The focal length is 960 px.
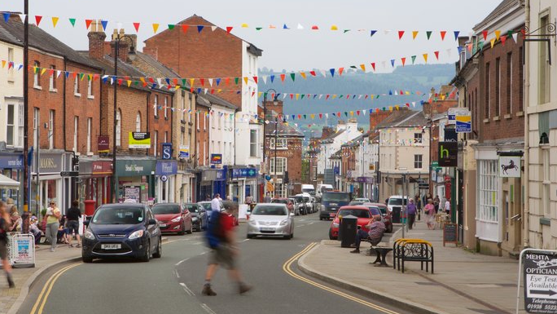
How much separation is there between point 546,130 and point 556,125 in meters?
1.12

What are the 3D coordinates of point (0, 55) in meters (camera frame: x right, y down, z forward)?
(-12.12, -4.43, 41.19)

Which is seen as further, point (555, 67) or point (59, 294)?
point (555, 67)

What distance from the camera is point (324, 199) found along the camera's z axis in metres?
73.4

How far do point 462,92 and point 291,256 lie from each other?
19820 millimetres

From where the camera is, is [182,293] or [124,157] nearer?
[182,293]

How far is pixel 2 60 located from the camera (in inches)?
1576

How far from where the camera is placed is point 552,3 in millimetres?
25154

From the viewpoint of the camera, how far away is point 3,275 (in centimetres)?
2152

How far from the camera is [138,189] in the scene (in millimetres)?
54014

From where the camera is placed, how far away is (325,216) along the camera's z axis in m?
71.2

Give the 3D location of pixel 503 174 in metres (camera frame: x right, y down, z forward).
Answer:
(6.48, 0.49, 27.94)

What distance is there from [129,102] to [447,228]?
26.9 m

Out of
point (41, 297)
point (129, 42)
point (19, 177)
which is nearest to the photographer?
point (41, 297)

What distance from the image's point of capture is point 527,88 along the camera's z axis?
27.8 metres

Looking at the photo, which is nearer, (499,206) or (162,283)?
(162,283)

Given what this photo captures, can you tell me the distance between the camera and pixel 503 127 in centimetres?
3192

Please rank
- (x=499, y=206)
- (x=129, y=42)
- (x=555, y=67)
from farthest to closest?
(x=129, y=42)
(x=499, y=206)
(x=555, y=67)

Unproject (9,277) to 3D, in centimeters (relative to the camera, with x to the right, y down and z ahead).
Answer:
(-513, 230, 1814)

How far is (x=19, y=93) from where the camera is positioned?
4336cm

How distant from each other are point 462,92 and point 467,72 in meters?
5.14

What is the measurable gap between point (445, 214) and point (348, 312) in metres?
44.6

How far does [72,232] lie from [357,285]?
17.3 meters
